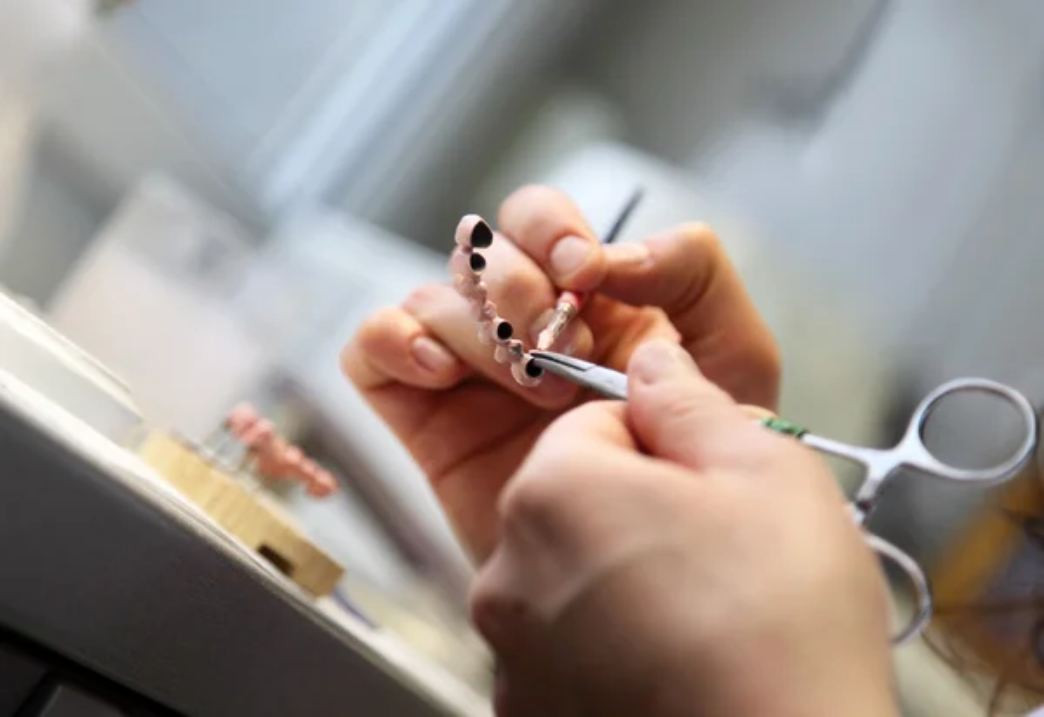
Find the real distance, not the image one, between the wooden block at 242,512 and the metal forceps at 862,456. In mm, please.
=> 167 millimeters
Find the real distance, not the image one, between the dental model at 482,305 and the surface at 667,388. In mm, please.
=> 91 millimeters
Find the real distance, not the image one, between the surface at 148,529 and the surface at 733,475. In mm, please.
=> 129 millimeters
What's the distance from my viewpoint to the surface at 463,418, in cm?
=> 48.9 centimeters
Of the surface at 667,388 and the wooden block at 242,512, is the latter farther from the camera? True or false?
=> true
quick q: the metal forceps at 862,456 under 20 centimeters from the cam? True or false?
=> false
